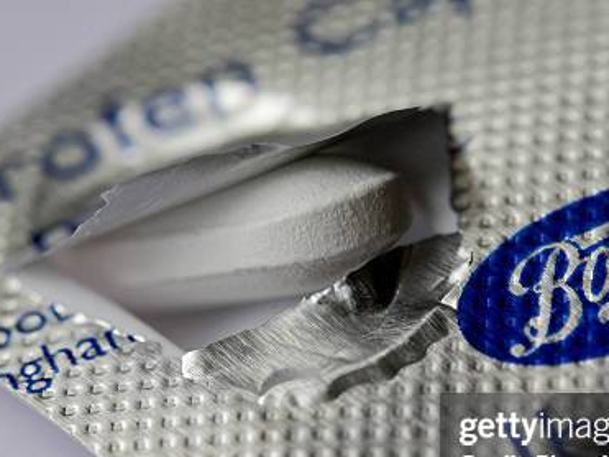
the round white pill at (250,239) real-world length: 1.1 centimeters
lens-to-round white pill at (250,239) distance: 6.4 centimeters
